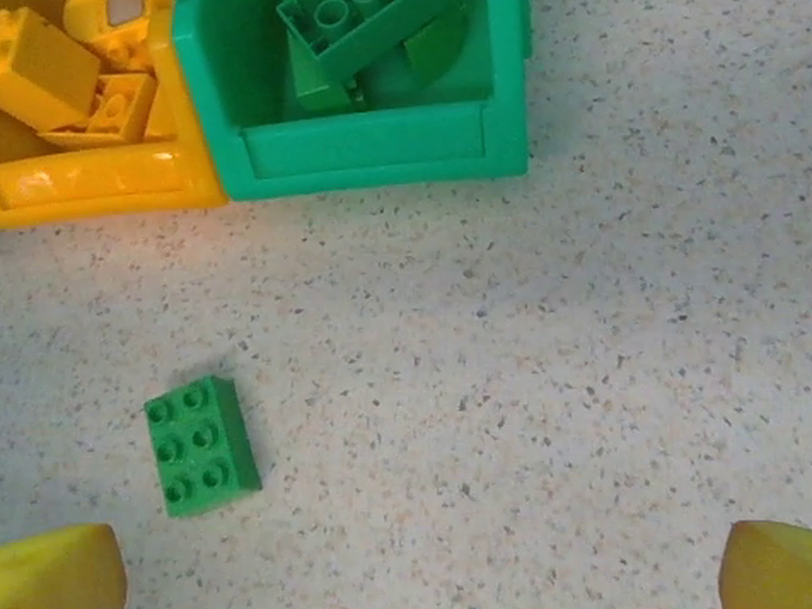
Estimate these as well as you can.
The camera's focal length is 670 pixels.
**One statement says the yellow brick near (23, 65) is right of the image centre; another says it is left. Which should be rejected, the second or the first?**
The first.

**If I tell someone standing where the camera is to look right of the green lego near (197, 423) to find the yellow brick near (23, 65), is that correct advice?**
No.

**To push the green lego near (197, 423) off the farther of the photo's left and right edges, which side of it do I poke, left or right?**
Left.

